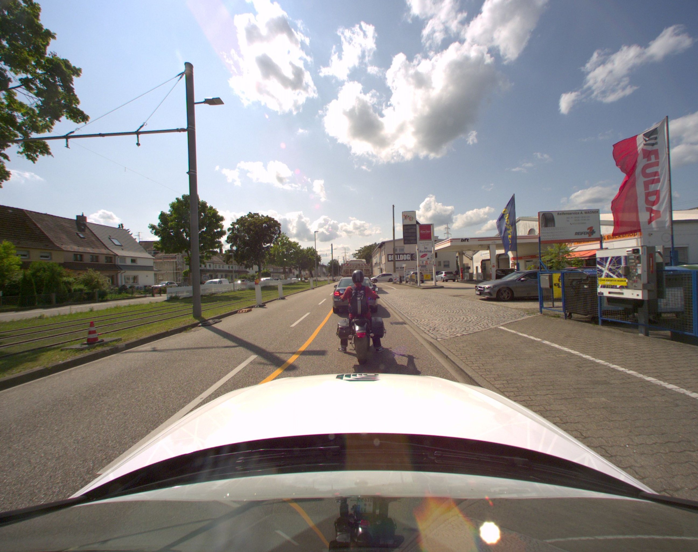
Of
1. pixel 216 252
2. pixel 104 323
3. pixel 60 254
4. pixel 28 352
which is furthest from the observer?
pixel 60 254

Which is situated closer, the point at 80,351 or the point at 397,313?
the point at 80,351

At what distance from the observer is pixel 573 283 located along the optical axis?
7.06 m

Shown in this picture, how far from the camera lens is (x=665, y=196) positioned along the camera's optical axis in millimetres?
8367

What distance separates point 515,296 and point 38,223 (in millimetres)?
48338

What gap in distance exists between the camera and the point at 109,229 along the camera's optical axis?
40.3m

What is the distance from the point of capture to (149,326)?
29.3 ft

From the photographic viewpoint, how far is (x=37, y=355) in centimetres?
557

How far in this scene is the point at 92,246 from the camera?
34.6 metres

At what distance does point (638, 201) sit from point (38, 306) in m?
34.6

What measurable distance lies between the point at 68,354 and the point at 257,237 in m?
34.7

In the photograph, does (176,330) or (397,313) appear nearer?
(176,330)

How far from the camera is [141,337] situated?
22.8 ft

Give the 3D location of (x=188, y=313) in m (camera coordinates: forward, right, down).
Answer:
(12.45, -7.87, 1.83)

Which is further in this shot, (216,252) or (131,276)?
(131,276)

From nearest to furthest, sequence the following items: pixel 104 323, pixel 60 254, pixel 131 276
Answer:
pixel 104 323 → pixel 60 254 → pixel 131 276

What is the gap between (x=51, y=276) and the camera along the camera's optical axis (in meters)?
20.5

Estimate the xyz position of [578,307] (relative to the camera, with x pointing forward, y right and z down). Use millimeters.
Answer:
(6924, 5948, 862)

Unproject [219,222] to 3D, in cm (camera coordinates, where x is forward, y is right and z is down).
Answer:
(2572, -1326, -507)

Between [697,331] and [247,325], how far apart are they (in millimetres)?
10490

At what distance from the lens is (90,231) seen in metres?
36.3

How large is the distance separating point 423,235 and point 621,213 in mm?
16787

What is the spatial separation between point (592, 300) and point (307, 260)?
70.7 meters
